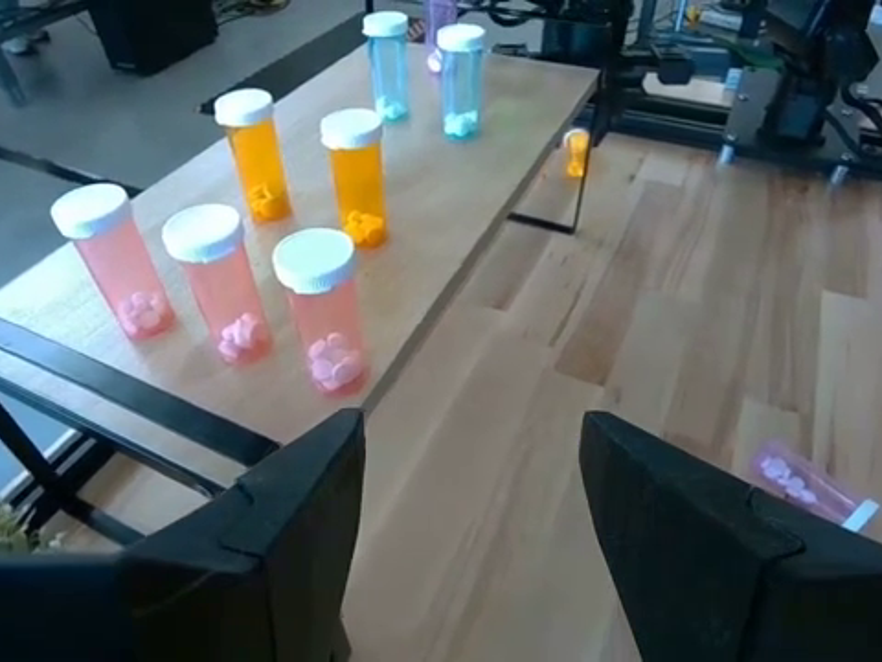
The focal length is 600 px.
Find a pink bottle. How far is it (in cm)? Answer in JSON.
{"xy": [92, 210], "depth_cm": 21.6}
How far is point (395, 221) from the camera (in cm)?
31.4
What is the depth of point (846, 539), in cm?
6.3
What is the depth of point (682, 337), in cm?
44.8
